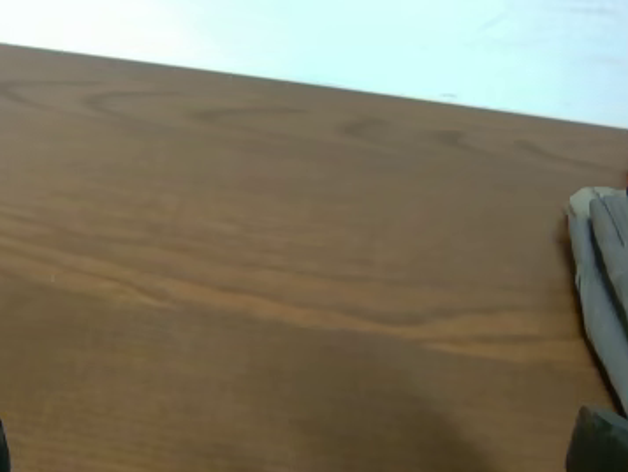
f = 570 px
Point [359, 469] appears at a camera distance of 262 millimetres.
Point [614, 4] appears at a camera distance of 531 millimetres.
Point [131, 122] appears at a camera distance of 496 millimetres.
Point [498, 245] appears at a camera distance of 415 millimetres.
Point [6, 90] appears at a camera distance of 516 millimetres.
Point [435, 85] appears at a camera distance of 590 millimetres.
